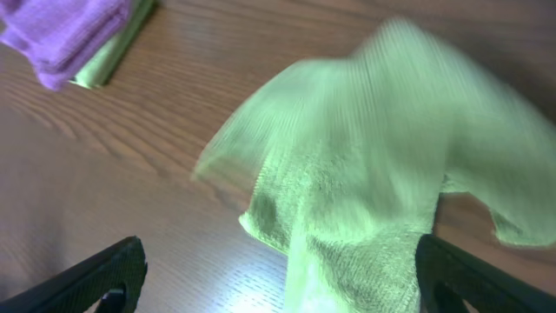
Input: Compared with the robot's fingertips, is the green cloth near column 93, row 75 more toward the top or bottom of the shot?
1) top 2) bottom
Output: 1) top
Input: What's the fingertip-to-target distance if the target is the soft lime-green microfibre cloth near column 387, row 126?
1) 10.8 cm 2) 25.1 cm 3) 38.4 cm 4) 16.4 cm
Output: 4) 16.4 cm
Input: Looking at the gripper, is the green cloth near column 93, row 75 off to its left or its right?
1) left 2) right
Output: 1) left
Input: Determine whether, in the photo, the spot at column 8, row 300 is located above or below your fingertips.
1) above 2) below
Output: 2) below
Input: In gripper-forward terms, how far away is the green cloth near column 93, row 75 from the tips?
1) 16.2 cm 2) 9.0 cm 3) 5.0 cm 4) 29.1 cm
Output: 4) 29.1 cm
